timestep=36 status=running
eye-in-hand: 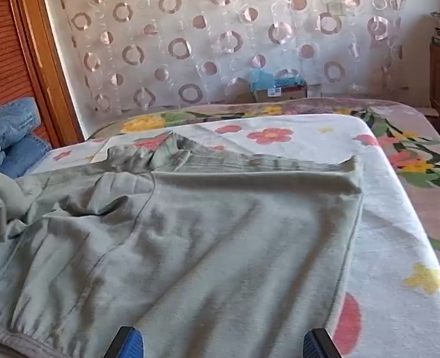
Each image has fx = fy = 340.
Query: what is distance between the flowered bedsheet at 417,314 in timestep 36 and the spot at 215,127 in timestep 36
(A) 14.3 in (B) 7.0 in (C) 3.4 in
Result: A
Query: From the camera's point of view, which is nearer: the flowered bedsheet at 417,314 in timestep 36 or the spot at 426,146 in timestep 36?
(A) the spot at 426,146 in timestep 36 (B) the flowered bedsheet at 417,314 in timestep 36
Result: B
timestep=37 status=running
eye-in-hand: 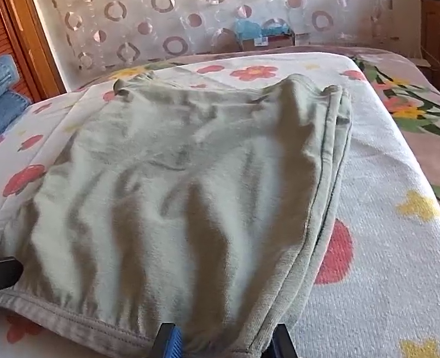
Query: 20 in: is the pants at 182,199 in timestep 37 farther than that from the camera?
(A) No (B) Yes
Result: A
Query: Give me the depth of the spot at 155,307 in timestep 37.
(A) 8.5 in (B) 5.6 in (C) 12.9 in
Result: B
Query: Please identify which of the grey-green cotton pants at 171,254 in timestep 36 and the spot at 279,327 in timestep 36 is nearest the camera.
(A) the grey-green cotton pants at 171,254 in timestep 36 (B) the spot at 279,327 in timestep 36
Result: B
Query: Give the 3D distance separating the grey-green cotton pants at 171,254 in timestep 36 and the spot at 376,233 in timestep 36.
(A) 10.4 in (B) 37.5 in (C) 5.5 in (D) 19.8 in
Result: C
